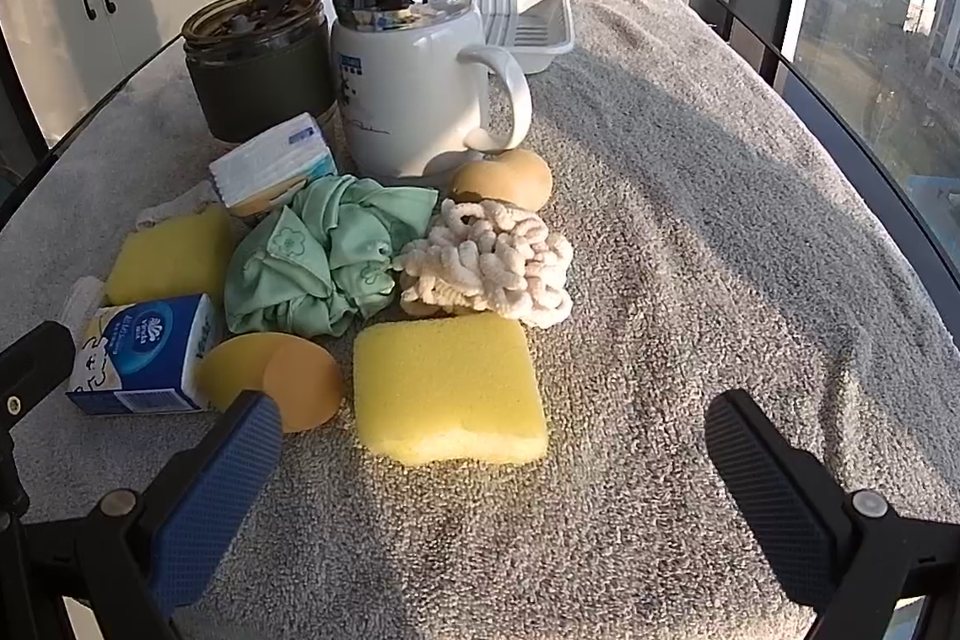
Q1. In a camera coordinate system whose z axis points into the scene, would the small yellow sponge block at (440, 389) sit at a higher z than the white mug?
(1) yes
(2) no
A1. (2) no

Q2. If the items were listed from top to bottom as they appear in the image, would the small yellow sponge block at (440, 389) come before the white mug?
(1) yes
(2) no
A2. (2) no

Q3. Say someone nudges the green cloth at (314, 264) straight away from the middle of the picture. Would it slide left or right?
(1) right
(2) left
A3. (2) left

